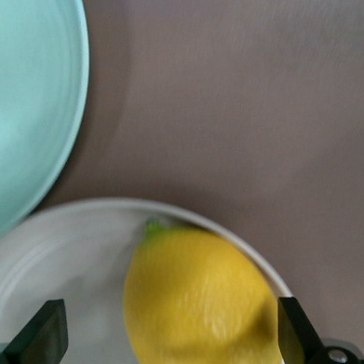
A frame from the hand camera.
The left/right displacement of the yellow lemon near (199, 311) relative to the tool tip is 1.2 centimeters to the right.
